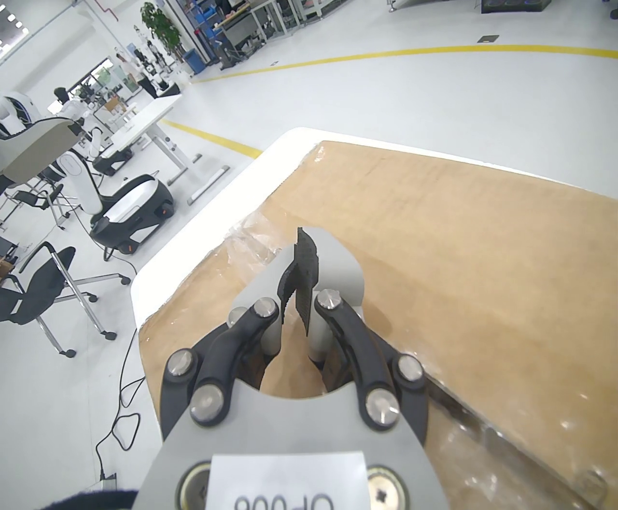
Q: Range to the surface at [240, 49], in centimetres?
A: Close to 400.6 cm.
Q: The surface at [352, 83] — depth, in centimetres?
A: 186.7 cm.
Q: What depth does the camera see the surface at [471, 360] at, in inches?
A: Depth: 3.3 in.
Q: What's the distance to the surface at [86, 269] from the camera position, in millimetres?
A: The camera is 2106 mm from the surface at [86, 269].
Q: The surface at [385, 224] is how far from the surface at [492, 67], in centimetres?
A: Close to 193.0 cm.
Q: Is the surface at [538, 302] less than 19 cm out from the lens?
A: Yes
